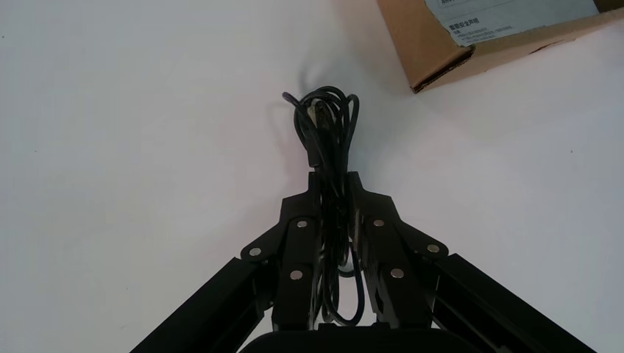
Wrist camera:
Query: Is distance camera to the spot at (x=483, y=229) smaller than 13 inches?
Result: yes
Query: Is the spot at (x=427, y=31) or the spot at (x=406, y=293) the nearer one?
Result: the spot at (x=406, y=293)
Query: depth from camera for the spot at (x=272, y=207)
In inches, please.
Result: around 6.7 inches
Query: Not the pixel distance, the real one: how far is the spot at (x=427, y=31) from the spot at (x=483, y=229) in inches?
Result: around 5.0 inches
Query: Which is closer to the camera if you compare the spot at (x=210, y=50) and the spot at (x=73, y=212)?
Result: the spot at (x=73, y=212)
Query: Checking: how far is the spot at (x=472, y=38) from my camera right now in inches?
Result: around 8.2 inches
